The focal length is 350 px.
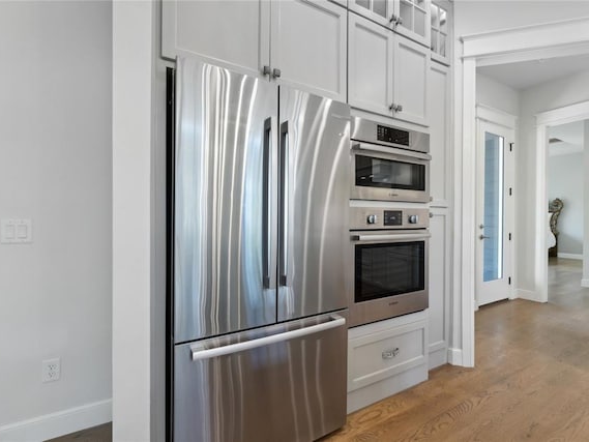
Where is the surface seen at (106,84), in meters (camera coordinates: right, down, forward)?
(-1.05, -0.76, 1.93)

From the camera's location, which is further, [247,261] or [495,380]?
[495,380]

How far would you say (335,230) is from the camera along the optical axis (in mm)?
1849

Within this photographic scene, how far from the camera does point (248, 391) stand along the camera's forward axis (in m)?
1.54

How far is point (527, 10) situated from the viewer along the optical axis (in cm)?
259

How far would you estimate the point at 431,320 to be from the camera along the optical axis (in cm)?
262

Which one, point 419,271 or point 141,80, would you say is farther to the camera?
point 419,271

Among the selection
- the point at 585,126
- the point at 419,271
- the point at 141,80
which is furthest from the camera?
the point at 585,126

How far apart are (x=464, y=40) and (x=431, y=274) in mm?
1837

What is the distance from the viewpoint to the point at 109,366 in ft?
6.42

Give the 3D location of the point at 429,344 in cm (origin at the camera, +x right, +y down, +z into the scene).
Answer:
(101, 93, 262)

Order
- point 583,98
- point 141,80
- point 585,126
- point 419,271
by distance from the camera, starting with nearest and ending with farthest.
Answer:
point 141,80 → point 419,271 → point 583,98 → point 585,126

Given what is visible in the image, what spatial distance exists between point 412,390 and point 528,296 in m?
3.53

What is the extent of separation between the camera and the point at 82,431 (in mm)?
1872

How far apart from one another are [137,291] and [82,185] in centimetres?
92

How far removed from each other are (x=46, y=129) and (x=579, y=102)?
5580mm

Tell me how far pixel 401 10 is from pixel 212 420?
8.97 ft

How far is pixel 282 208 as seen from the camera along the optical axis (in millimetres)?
1629

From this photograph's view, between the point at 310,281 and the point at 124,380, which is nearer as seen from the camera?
the point at 124,380

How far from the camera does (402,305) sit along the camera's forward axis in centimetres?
228

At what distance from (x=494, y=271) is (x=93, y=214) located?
4.79 meters

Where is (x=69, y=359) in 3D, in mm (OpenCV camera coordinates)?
(-1216, 750, 1865)

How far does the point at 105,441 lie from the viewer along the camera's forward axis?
1.79m
